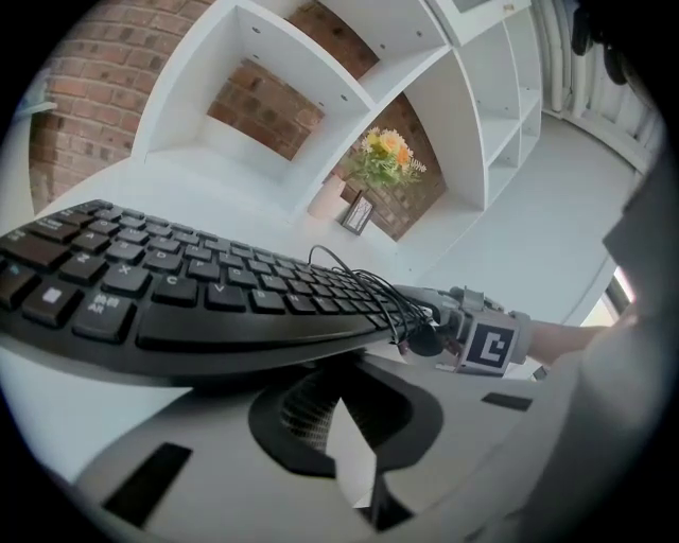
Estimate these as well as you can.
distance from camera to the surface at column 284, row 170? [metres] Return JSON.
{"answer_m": 0.387}
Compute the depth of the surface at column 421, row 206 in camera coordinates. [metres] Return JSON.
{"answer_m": 0.859}
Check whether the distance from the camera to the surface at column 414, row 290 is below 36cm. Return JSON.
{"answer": true}
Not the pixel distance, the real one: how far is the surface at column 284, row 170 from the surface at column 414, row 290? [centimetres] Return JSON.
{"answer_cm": 43.2}
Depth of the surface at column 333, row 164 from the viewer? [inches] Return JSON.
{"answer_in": 9.3}
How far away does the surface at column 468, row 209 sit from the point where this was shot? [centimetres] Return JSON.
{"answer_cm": 62.5}
